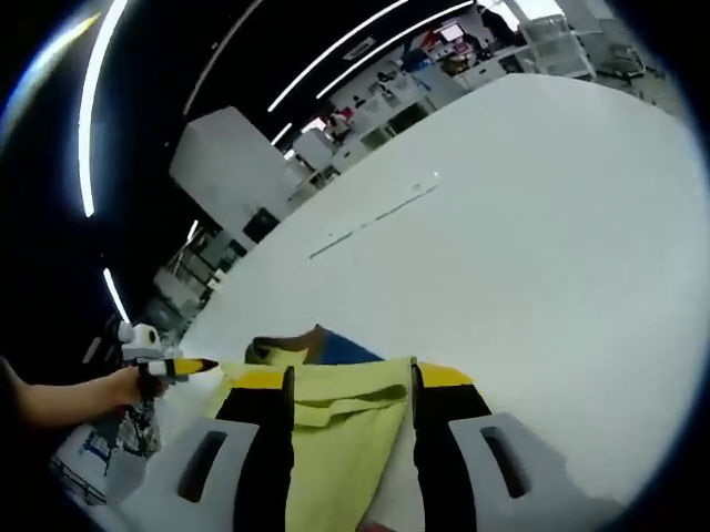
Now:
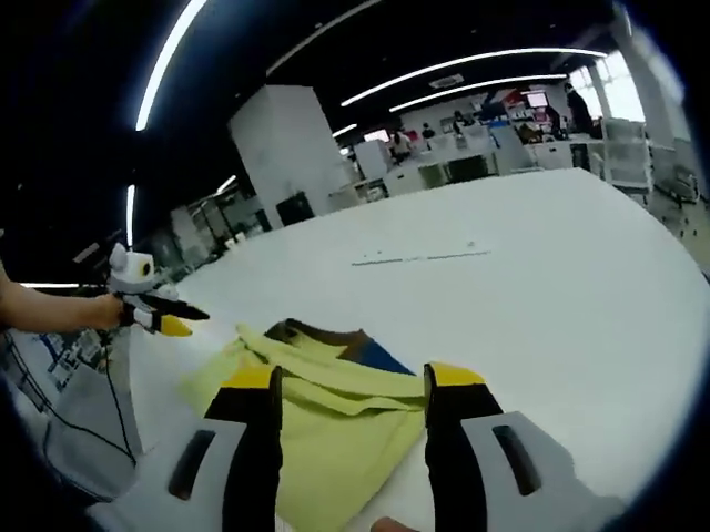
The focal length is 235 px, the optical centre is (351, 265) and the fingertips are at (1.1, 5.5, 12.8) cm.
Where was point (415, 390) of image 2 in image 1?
[384, 380]
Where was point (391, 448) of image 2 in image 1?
[366, 453]
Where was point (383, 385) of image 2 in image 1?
[349, 383]
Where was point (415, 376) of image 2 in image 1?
[384, 361]
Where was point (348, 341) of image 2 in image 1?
[308, 343]
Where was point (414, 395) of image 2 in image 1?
[384, 386]
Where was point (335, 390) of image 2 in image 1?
[304, 402]
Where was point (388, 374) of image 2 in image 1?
[354, 367]
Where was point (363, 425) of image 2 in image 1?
[333, 434]
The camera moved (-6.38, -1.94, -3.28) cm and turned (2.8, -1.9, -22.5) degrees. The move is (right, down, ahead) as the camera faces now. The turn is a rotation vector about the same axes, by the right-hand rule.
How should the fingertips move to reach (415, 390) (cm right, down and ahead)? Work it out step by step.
In image 1: (384, 380)
Lens distortion: too large to triangulate
Depth by eye ≈ 17.1 cm
Right of the camera ≈ 5.3 cm
Down from the camera ≈ 10.4 cm
From the fingertips = (right, down, depth) − fingertips = (5.3, 10.4, 17.1) − (1.1, 5.5, 12.8) = (4.2, 4.9, 4.3) cm
Between the fingers? no
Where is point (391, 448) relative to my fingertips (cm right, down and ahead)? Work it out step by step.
In image 1: (366, 453)
Lens distortion: too large to triangulate
Depth by eye ≈ 13.8 cm
Right of the camera ≈ 3.0 cm
Down from the camera ≈ 14.1 cm
From the fingertips = (right, down, depth) − fingertips = (3.0, 14.1, 13.8) − (1.1, 5.5, 12.8) = (1.9, 8.6, 1.0) cm
Between the fingers? no
